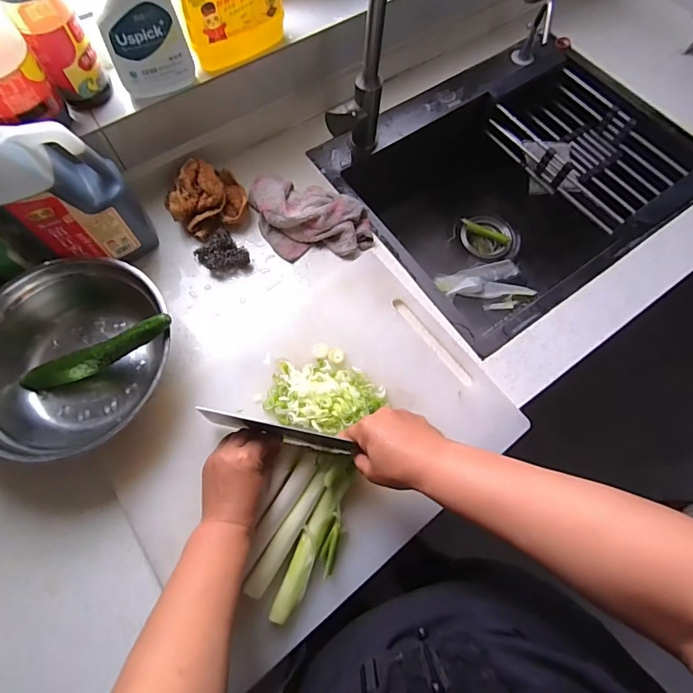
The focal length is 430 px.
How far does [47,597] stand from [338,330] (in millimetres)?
472

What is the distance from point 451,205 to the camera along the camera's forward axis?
1.132 m

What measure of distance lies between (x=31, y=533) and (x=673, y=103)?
140.4cm

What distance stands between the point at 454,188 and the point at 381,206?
0.644ft

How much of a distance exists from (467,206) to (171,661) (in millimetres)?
1090

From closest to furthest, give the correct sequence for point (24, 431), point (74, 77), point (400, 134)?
point (74, 77), point (24, 431), point (400, 134)

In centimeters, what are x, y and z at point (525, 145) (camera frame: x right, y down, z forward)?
(35.8, -41.1, 84.7)

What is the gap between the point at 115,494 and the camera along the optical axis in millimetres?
550

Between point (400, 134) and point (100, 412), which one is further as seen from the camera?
point (400, 134)

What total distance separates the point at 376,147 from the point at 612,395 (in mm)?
1258

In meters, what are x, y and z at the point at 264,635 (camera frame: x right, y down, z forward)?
(-0.091, 0.304, 0.503)

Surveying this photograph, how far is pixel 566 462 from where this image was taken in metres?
1.678

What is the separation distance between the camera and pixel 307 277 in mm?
657

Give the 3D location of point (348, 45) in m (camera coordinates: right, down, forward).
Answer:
(0.002, -0.531, 0.694)

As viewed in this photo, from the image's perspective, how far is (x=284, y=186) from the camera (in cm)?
66.4

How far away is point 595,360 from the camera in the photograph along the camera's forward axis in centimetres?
158.4

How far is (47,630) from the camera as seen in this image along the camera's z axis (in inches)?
20.32

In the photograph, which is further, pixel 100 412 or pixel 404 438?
pixel 100 412

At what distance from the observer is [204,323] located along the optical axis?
2.057 feet

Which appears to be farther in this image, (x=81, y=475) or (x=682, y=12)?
(x=682, y=12)

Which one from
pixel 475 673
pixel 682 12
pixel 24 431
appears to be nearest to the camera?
pixel 475 673

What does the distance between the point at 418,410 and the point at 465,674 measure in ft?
1.028

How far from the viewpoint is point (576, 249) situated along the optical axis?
1.098 metres
